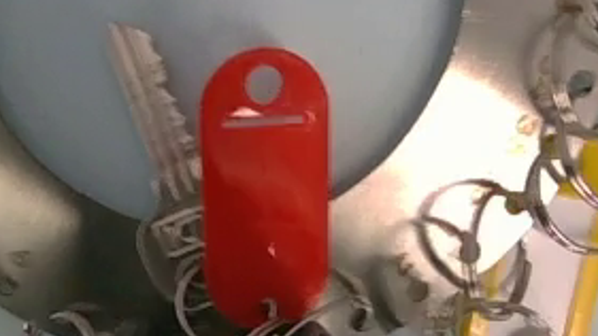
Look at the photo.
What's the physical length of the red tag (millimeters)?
46 millimetres

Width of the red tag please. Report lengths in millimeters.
21 millimetres

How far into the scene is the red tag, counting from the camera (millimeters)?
136 millimetres

